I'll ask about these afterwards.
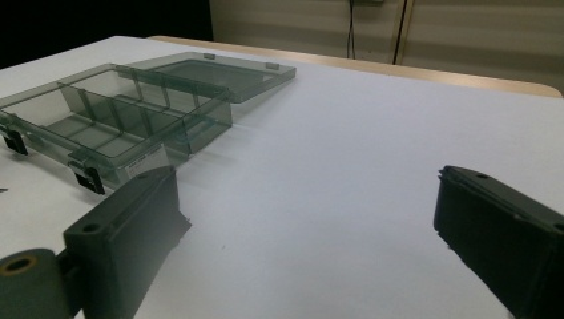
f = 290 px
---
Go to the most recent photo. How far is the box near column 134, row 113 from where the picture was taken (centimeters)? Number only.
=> 26.9
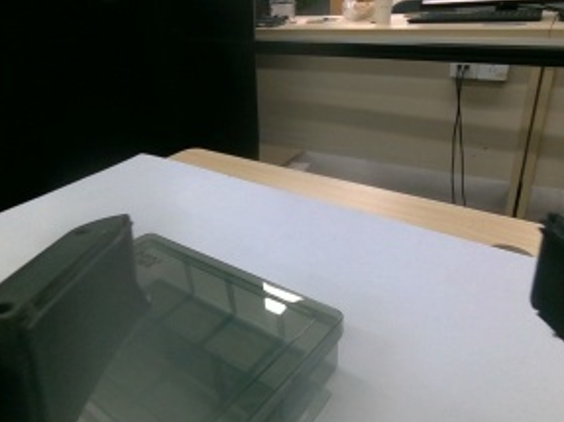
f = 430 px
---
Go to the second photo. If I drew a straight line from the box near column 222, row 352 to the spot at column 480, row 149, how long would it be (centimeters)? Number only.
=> 138.6
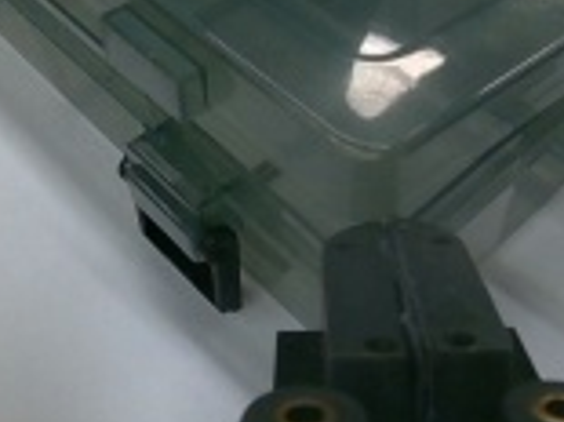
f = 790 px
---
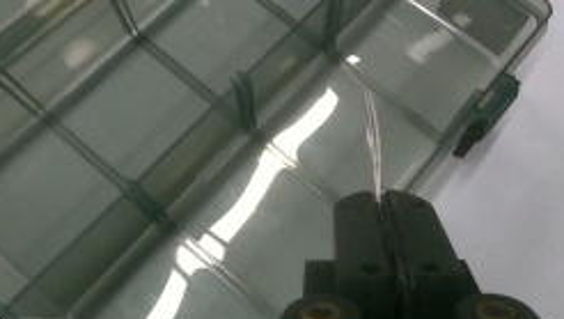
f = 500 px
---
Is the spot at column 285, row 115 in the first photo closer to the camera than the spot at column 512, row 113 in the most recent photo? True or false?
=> False.
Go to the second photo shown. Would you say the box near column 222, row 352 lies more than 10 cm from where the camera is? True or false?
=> True.
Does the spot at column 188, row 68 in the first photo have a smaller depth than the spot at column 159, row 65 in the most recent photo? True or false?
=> False.
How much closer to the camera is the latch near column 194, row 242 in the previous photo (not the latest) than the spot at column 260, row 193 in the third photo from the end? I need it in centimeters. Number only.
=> 40.2
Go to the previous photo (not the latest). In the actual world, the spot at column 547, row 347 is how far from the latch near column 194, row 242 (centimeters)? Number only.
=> 6.9
